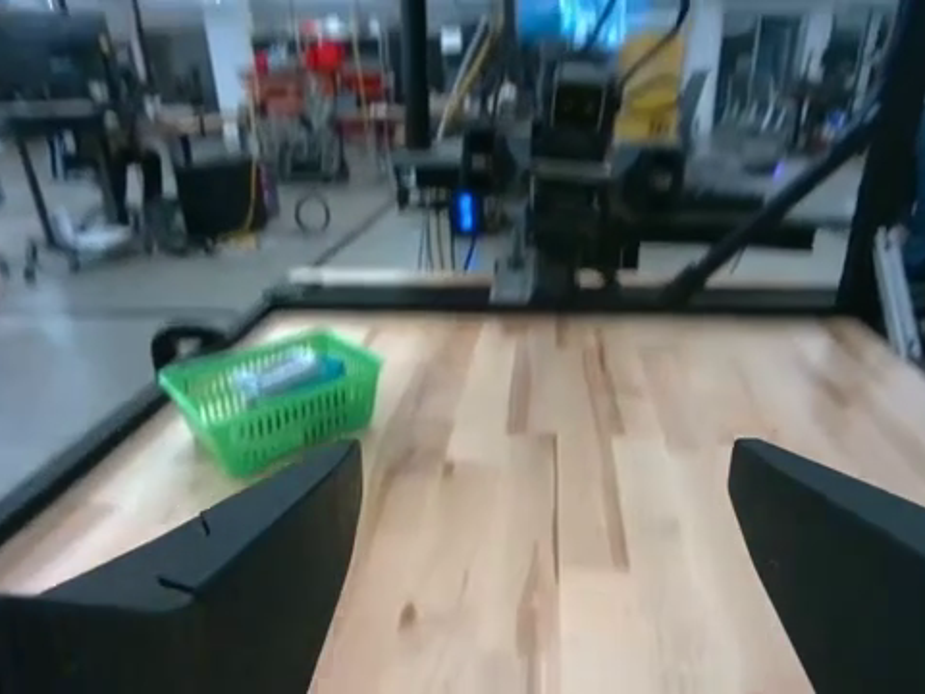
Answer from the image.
Compute the distance along the gripper's forward axis from the finger tips to the green basket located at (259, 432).
(A) 58.2 cm
(B) 32.3 cm
(B)
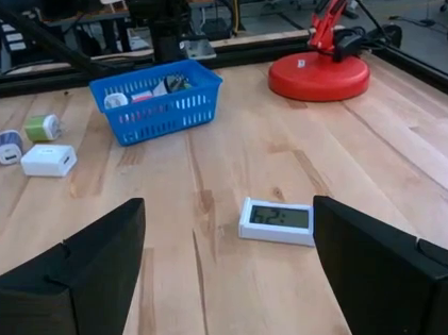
Compute the distance along the gripper's forward axis from the finger tips to the basket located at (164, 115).
(A) 21.0 cm
(B) 31.4 cm
(B)
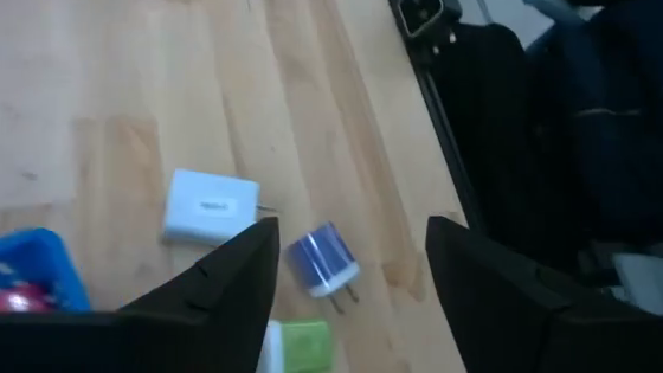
Compute the distance along the gripper's forward axis from the finger tips to the white block located at (211, 208).
(A) 8.5 cm
(B) 12.2 cm
(C) 17.7 cm
(D) 5.9 cm
(A)
